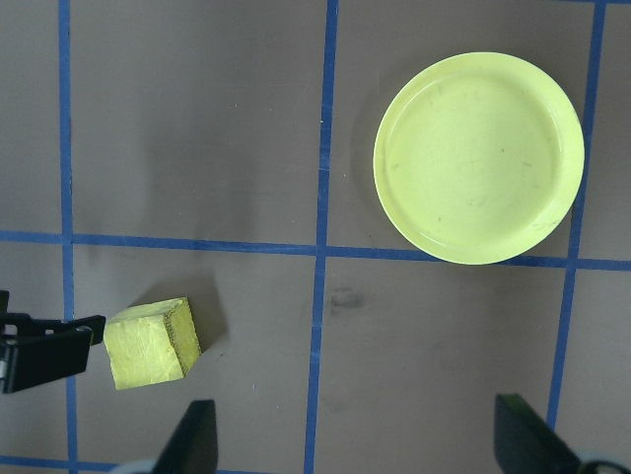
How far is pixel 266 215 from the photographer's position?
0.431 metres

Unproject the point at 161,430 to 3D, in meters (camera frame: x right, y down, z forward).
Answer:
(-0.161, 0.197, 0.463)

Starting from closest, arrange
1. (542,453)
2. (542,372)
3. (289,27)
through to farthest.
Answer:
(542,453) → (289,27) → (542,372)

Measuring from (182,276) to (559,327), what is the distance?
0.368 meters

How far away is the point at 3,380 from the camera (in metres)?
0.272

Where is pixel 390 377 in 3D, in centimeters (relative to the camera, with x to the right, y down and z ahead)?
(7.1, 14.0, 45.1)

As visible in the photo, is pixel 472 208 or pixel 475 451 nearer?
pixel 472 208

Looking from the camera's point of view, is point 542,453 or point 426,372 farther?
point 426,372

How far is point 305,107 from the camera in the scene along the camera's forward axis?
41.7cm

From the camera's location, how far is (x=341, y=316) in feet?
1.454

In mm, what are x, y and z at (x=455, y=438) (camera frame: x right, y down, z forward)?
(138, 204, 459)

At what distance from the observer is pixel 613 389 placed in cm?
44.8

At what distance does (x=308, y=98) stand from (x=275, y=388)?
0.926ft

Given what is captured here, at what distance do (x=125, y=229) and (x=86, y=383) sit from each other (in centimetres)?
16.4

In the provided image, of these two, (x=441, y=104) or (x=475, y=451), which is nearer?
(x=441, y=104)

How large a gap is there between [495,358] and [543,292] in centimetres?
7.9

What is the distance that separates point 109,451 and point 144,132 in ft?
1.067

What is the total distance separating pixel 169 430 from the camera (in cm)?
46.3

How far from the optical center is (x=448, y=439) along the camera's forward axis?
0.459m

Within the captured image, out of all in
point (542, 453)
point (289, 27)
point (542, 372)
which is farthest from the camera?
point (542, 372)

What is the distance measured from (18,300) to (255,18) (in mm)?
354

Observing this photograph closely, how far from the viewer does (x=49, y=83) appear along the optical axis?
41.8cm

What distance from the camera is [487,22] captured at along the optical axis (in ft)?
1.325
